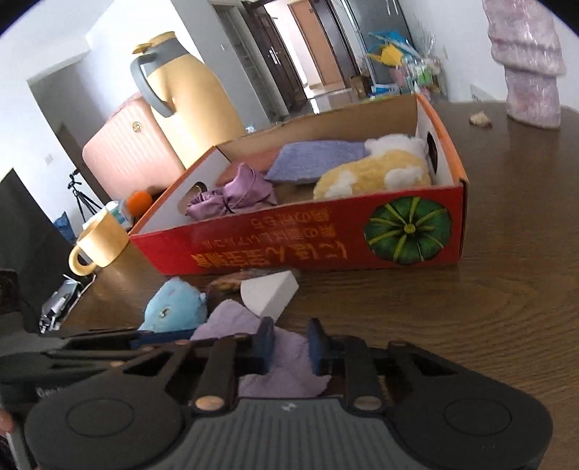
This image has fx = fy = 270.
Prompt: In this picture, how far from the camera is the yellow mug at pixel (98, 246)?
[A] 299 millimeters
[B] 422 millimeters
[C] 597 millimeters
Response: [B] 422 millimeters

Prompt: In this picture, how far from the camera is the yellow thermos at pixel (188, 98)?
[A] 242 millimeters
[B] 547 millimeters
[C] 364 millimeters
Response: [C] 364 millimeters

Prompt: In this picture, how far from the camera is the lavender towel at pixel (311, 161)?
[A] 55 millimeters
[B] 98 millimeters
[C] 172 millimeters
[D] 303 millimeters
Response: [D] 303 millimeters

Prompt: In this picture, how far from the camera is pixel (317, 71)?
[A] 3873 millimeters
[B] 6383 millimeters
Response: [A] 3873 millimeters

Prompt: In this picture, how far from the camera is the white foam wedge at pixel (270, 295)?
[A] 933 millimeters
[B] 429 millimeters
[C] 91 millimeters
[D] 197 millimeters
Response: [D] 197 millimeters

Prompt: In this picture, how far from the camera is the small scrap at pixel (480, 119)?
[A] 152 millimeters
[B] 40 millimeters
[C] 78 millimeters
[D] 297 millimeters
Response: [D] 297 millimeters

